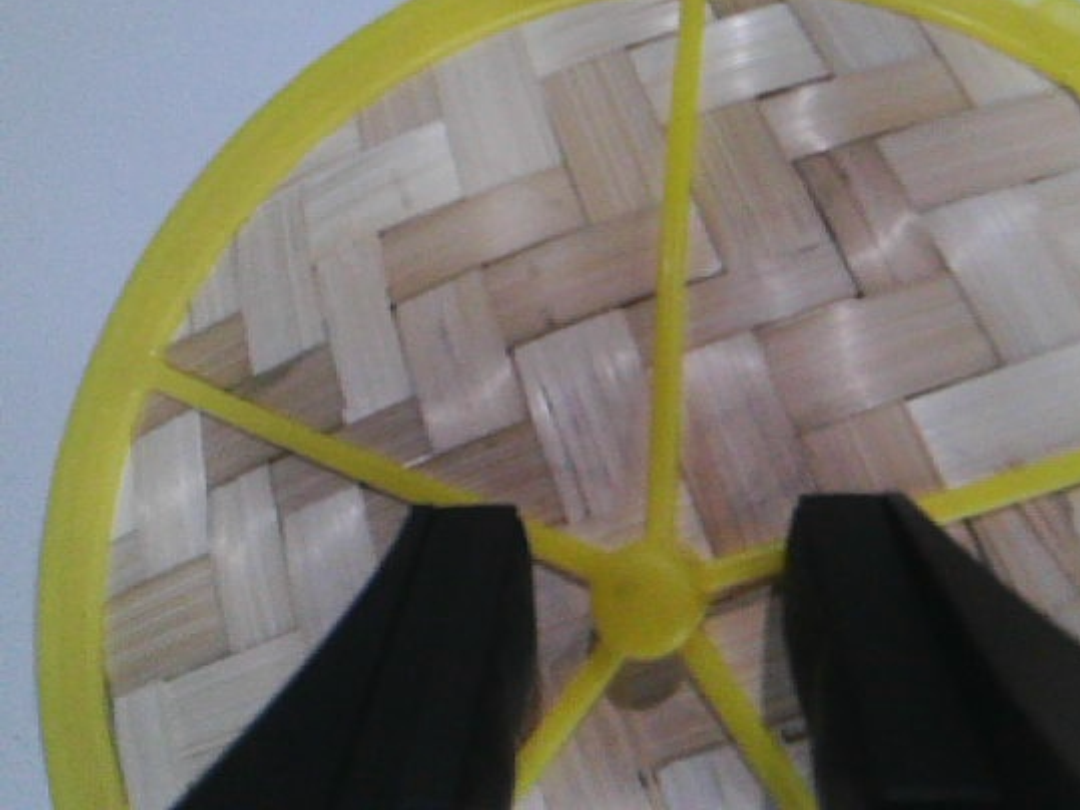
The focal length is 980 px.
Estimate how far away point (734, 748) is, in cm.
13.5
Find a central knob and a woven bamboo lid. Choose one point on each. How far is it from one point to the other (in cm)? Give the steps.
Central knob: pixel (648, 600), depth ~ 13.7 cm
Woven bamboo lid: pixel (954, 283), depth ~ 14.8 cm
Difference in the image plane ~ 6.4 cm
Depth difference = 14.8 - 13.7 = 1.1 cm
Total distance = sqrt(difference in the image plane**2 + depth difference**2) = sqrt(6.4**2 + 1.1**2) = 6.5 cm
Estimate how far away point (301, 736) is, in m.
0.075
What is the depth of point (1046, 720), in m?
0.072
